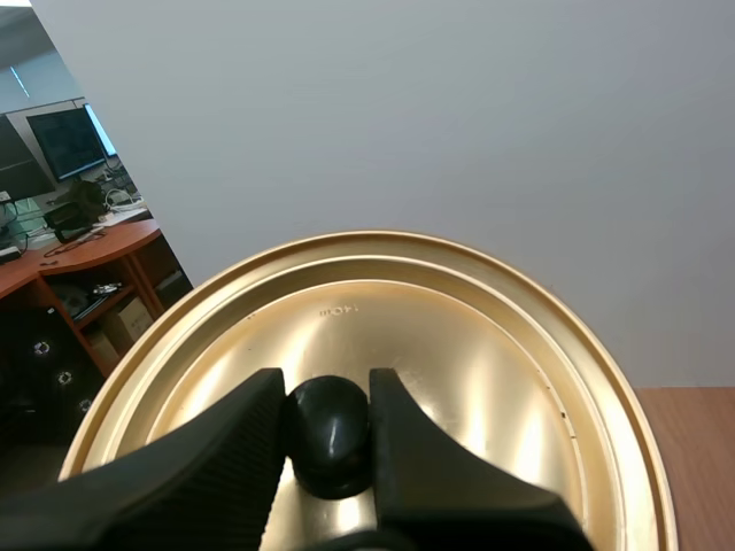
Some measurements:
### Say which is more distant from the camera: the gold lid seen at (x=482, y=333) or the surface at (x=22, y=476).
the surface at (x=22, y=476)

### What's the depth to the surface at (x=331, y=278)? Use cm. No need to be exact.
18 cm

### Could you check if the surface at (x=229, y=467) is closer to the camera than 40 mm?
no

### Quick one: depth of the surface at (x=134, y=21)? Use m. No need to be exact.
0.43 m

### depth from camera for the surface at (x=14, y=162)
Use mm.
2214 mm

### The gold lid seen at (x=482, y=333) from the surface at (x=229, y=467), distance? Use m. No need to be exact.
0.10 m

